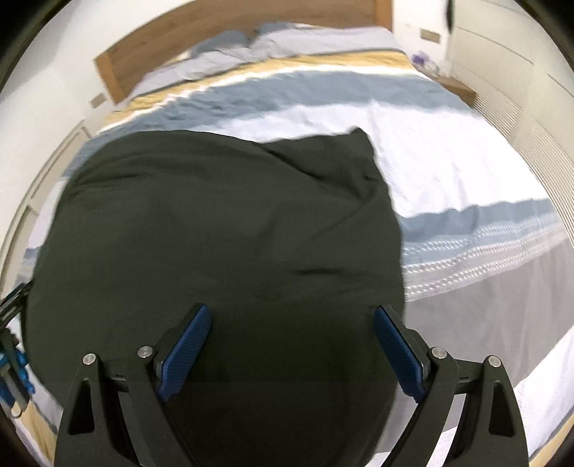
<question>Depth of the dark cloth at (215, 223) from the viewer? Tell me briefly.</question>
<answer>It's 15.0 centimeters away.</answer>
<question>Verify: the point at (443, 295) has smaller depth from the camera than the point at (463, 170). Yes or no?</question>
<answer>Yes</answer>
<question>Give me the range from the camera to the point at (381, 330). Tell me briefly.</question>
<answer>Around 10.0 centimeters.</answer>
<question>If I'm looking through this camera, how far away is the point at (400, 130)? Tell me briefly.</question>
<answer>Roughly 34.6 centimeters from the viewpoint.</answer>
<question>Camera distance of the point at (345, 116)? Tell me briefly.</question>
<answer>It's roughly 38.0 centimeters from the lens.</answer>
